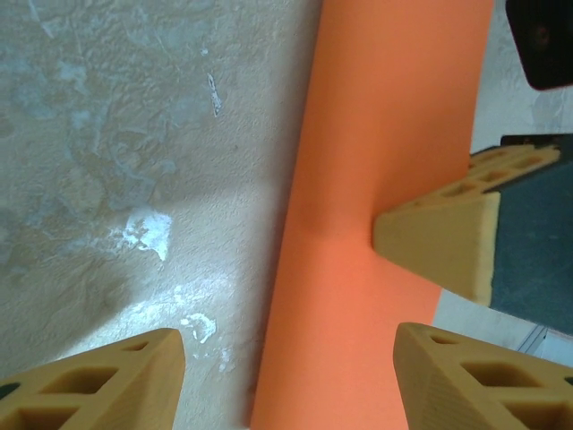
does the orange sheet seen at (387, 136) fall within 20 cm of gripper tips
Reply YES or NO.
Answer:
YES
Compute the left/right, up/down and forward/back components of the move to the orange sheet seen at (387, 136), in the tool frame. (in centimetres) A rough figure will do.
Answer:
3 cm to the right, 4 cm up, 5 cm forward
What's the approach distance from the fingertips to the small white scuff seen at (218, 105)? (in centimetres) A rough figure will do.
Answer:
about 4 cm
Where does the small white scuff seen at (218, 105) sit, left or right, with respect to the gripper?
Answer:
left
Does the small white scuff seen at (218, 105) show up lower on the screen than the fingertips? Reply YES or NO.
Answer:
NO
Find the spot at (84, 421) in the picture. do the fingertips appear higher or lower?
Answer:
higher
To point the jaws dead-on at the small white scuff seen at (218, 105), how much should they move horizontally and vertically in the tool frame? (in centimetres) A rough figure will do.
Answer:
2 cm to the left, 5 cm up
